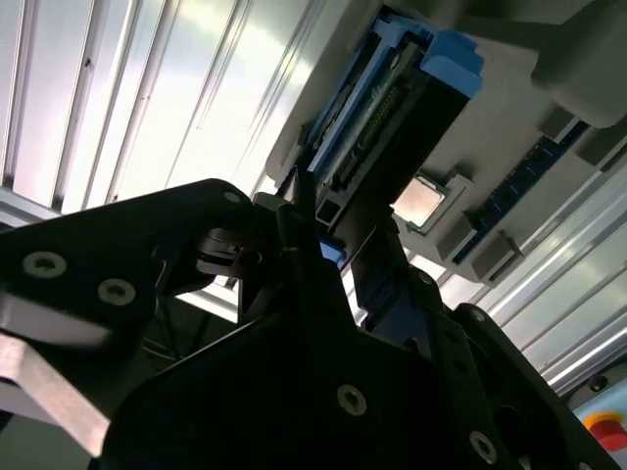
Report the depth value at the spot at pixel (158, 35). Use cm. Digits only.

25.2

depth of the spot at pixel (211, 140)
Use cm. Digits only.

28.8

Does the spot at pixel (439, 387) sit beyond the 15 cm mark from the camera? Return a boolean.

False

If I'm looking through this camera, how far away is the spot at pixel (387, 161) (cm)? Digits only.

12.4

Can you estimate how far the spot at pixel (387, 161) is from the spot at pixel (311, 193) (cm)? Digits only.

2.8

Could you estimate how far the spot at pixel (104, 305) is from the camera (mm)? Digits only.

65

